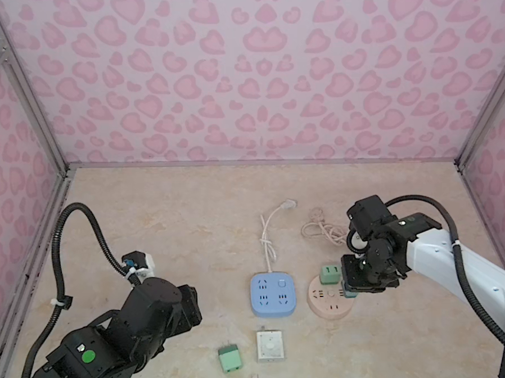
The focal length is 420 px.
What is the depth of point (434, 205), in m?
0.730
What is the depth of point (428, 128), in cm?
118.3
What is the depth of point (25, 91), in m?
1.046
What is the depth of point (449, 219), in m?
0.648
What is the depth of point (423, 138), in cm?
121.1
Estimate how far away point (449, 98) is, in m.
1.106
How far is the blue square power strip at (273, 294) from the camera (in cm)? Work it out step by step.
Opposite edges: (273, 271), (273, 317)
Real span ~ 10.2 cm
Apparent span = 317 - 271 = 46 px
Depth = focal length * real span / apparent span = 420 * 10.2 / 46 = 93.1 cm
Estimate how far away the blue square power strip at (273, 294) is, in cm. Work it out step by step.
Opposite edges: (250, 294), (296, 294)
Real span ~ 10.1 cm
Apparent span = 296 - 250 = 46 px
Depth = focal length * real span / apparent span = 420 * 10.1 / 46 = 92.2 cm
